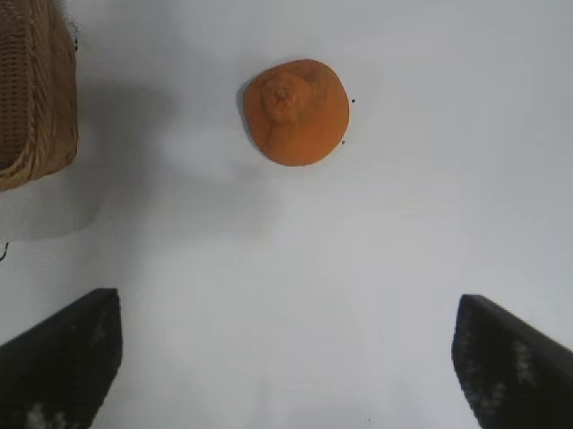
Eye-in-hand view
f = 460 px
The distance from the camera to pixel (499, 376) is 10.1 centimeters.
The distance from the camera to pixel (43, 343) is 8.8 centimeters.
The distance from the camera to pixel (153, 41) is 36.9 centimeters.
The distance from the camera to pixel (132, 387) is 36.0 centimeters.
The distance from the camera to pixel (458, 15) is 34.4 centimeters.
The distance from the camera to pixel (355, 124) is 34.9 centimeters.
